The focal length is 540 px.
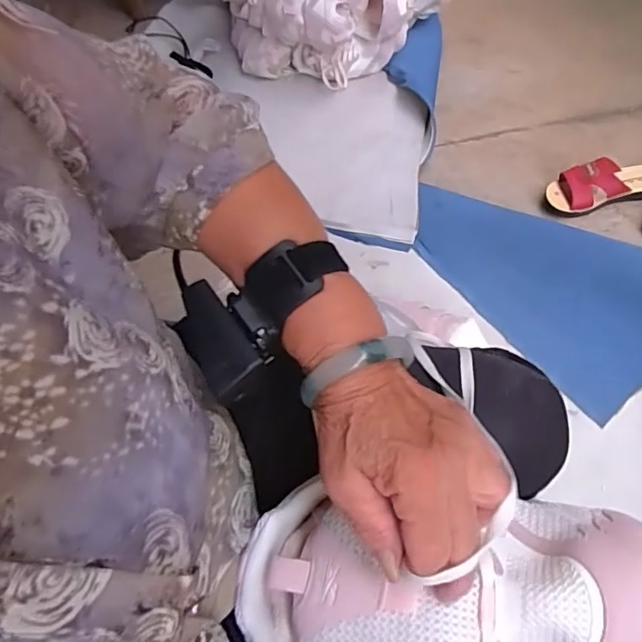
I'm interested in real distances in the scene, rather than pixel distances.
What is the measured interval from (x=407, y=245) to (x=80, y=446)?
0.779 m

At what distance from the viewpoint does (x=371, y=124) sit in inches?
41.90

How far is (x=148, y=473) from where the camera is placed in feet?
0.824

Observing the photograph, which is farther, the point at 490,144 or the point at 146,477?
the point at 490,144

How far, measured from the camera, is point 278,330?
1.016ft

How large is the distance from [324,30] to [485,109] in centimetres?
37.7

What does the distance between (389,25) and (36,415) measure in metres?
1.044

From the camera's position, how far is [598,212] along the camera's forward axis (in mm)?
911

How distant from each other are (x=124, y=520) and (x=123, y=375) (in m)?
0.057

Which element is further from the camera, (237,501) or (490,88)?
(490,88)

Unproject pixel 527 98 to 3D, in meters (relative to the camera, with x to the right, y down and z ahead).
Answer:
(0.449, -0.483, 1.059)

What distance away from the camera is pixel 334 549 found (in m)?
0.319

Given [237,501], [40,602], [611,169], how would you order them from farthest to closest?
[611,169] → [237,501] → [40,602]

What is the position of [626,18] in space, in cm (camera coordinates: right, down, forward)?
(74.4, -73.7, 112.9)

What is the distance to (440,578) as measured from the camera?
272 millimetres

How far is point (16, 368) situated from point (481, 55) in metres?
1.254

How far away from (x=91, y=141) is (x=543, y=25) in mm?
1269

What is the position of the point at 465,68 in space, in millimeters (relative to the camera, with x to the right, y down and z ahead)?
(339, -595, 1156)

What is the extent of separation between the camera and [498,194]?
98.6 centimetres

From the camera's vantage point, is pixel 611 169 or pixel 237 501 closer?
pixel 237 501

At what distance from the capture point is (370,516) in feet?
0.911

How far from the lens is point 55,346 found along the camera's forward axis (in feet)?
0.748

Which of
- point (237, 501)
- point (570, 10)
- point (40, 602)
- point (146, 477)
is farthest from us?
point (570, 10)
